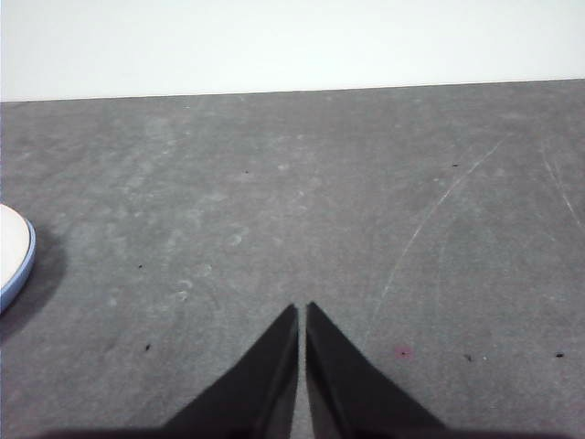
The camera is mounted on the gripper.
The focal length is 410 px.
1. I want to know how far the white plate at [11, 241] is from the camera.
32.7 centimetres
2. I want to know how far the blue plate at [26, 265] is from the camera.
29.5 centimetres
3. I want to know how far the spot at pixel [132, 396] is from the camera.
23.2 centimetres
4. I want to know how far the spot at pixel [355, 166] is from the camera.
45.7 centimetres
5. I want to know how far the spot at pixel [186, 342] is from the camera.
26.2 centimetres
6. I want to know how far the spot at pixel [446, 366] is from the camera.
24.0 centimetres
